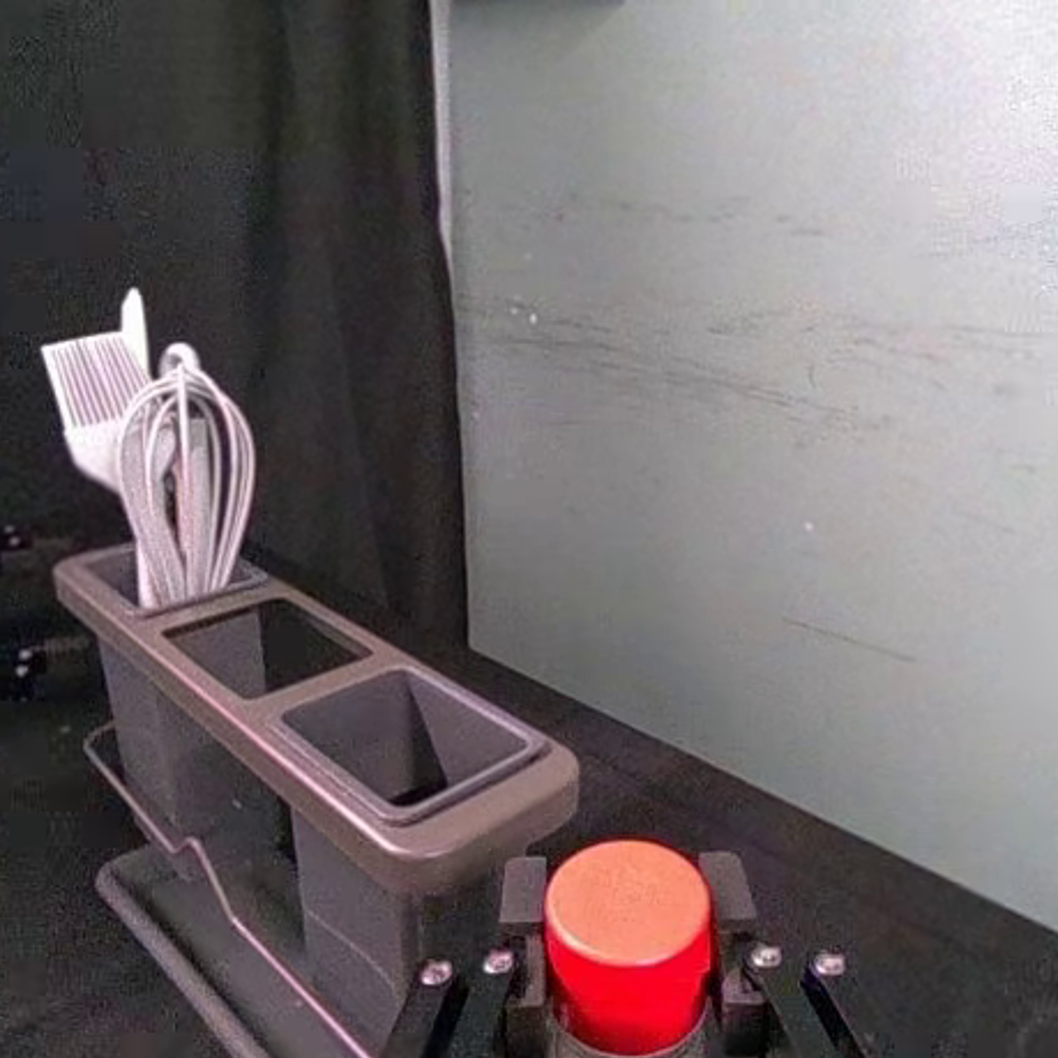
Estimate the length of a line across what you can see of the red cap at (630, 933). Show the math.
Actual size ~ 3.2 cm
Edges: (630, 840), (630, 1056)
Apparent size = 1056 - 840 = 216 px
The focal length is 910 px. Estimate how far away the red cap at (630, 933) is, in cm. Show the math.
Distance = focal length * actual size / apparent size = 910 * 3.2 / 216 = 13.5 cm
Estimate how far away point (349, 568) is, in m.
1.052
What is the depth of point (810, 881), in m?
0.431
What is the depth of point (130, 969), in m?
0.370
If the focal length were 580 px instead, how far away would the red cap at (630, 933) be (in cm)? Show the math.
Distance = focal length * actual size / apparent size = 580 * 3.2 / 216 = 8.6 cm
